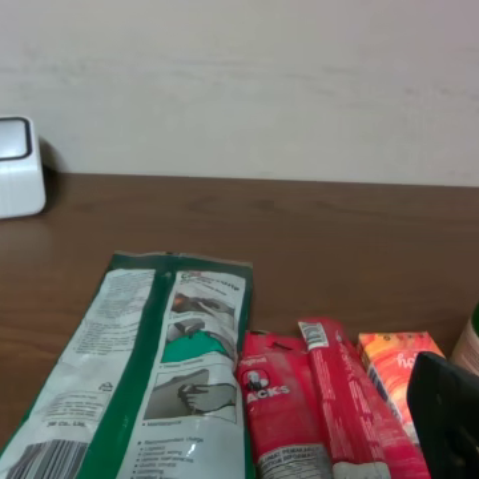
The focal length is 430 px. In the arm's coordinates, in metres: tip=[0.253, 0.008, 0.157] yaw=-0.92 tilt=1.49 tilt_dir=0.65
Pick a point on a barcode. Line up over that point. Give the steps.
Barcode: pixel (51, 459)
Where the gripper would land: below the picture
Offset right in the picture ≈ -0.066 m
Offset up in the picture ≈ 0.065 m
Picture right, in the arm's axes = (cos(yaw), sin(yaw)) = (cos(-0.92), sin(-0.92)) = (0.606, -0.796)
Picture up, in the arm's axes = (-sin(yaw), cos(yaw)) = (0.796, 0.606)
Move = offset right · picture right + offset up · picture up = -0.066 · (0.606, -0.796) + 0.065 · (0.796, 0.606) = (0.012, 0.092) m
Target = tip + move = (0.253, 0.008) + (0.012, 0.092) = (0.265, 0.100) m
Length of the move = √(0.012² + 0.092²) = 0.093 m
Lined up already (within 0.02 m)? 0.093 ≥ 0.02, so no
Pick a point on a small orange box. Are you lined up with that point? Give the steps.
Small orange box: pixel (389, 350)
Where the gripper would land: below the picture
Offset right in the picture ≈ 0.142 m
Offset up in the picture ≈ 0.158 m
Picture right, in the arm's axes = (cos(yaw), sin(yaw)) = (cos(-0.92), sin(-0.92)) = (0.606, -0.796)
Picture up, in the arm's axes = (-sin(yaw), cos(yaw)) = (0.796, 0.606)
Move = offset right · picture right + offset up · picture up = 0.142 · (0.606, -0.796) + 0.158 · (0.796, 0.606) = (0.212, -0.017) m
Target = tip + move = (0.253, 0.008) + (0.212, -0.017) = (0.465, -0.009) m
Length of the move = √(0.212² + (-0.017)²) = 0.213 m
Lined up (within 0.02 m)? 0.213 ≥ 0.02, so no
